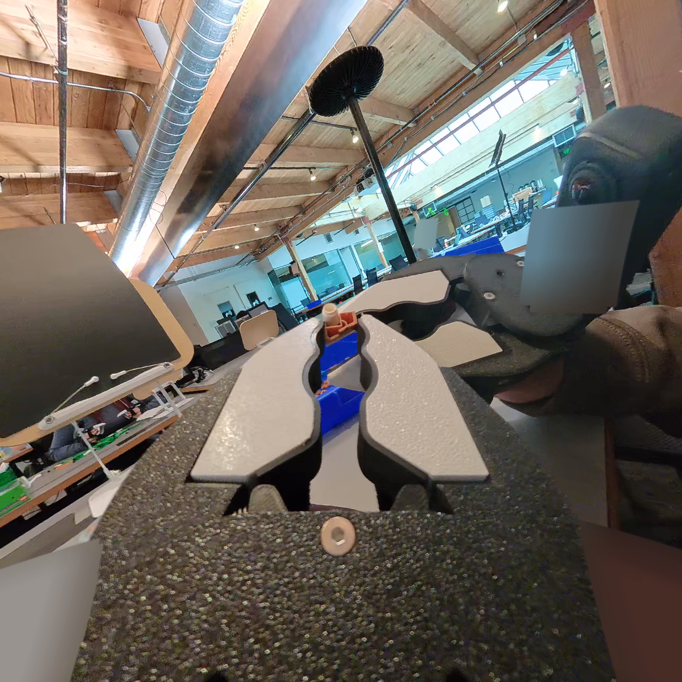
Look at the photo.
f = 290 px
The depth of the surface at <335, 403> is 364 mm.
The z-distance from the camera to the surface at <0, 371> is 472 mm.
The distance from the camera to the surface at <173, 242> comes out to 4350 mm.
